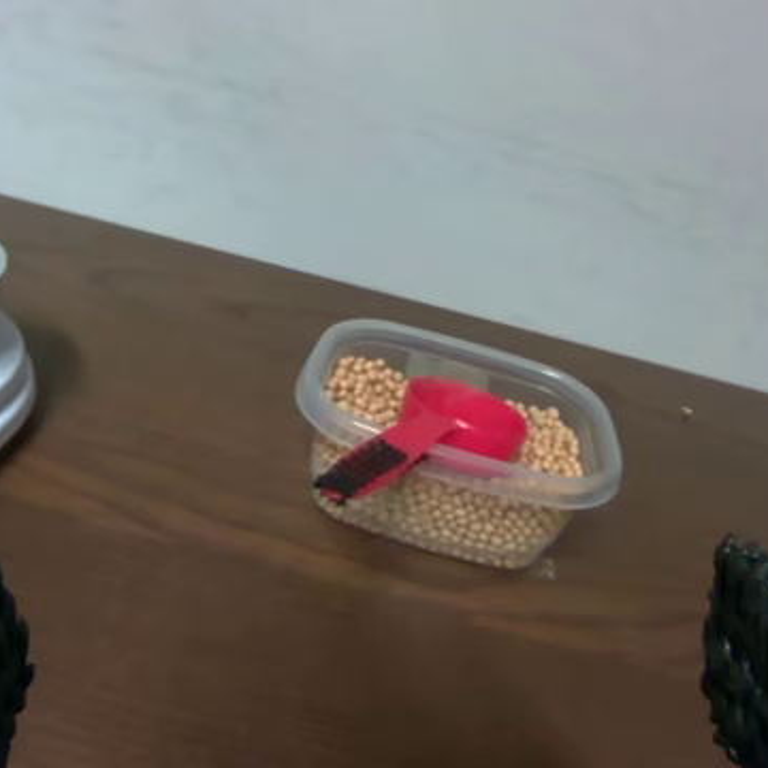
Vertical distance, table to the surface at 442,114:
6 inches
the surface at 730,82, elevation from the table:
9 inches
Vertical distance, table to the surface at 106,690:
0 inches
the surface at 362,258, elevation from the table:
1 inch
